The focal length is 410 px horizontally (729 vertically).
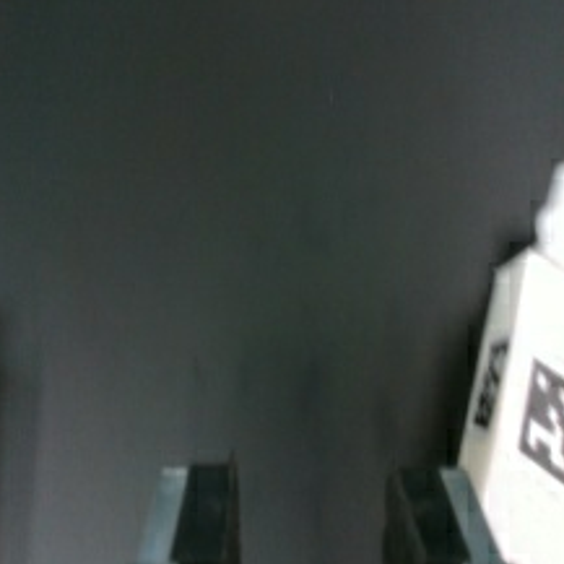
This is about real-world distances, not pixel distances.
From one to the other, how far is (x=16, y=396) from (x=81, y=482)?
0.132ft

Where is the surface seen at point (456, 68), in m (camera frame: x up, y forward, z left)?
(0.061, 0.208, -0.088)

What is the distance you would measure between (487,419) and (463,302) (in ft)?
0.138

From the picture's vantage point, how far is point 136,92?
8.58 inches

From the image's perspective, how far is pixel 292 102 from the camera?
0.689 feet

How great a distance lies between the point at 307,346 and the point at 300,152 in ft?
0.187

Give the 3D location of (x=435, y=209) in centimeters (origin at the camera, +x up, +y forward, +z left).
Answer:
(1.9, 19.1, -7.2)

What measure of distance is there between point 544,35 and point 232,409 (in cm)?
18.8

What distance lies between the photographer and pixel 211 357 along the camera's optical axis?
0.600 feet

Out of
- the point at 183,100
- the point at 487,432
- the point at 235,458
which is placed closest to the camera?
the point at 487,432

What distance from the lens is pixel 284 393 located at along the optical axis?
0.177 m

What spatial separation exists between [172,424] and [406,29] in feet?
0.529

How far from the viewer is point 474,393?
6.61 inches

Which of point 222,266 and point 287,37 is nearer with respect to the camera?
point 222,266

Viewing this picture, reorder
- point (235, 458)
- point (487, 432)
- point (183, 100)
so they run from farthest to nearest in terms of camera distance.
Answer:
point (183, 100), point (235, 458), point (487, 432)

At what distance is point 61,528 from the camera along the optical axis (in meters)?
0.172

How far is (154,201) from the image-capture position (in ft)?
0.665

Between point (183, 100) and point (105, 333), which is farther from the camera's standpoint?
point (183, 100)

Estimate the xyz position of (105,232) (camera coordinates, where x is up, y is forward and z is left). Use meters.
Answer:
(0.014, 0.201, 0.086)

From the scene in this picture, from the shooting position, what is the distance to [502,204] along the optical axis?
0.622 feet

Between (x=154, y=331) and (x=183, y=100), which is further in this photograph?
(x=183, y=100)

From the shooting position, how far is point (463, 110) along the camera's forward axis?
0.202m
